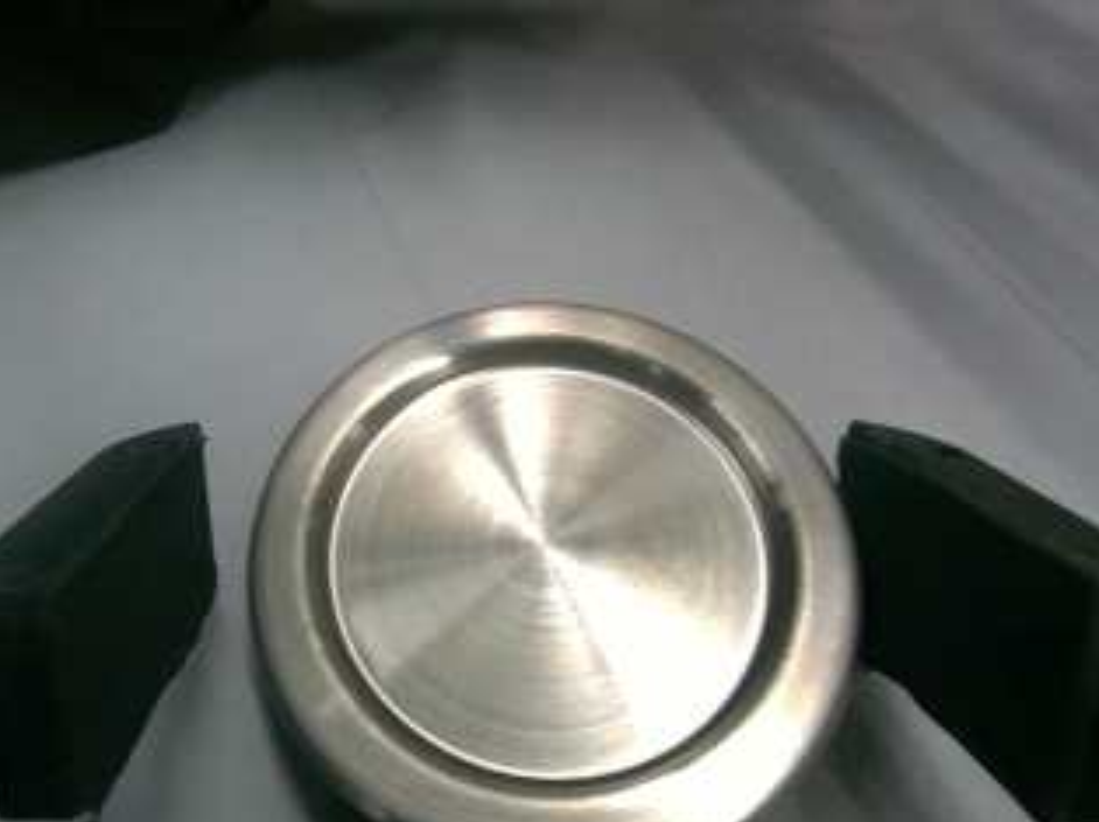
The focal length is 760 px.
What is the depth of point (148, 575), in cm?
7.5
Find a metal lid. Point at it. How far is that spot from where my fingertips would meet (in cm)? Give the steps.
Where the fingertips would meet: pixel (510, 463), depth: about 11.2 cm
Metal lid: pixel (558, 585), depth: about 8.9 cm
Ahead = object depth - fingertip depth = 8.9 - 11.2 = -2.3 cm
Right of the fingertips: about 0.4 cm
Down from the fingertips: about 1.3 cm
Total distance = sqrt(ahead^2 + right^2 + down^2) = sqrt((-2.3)^2 + 0.4^2 + 1.3^2) = 2.7 cm
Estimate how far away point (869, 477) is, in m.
0.082
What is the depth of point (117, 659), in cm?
6.9
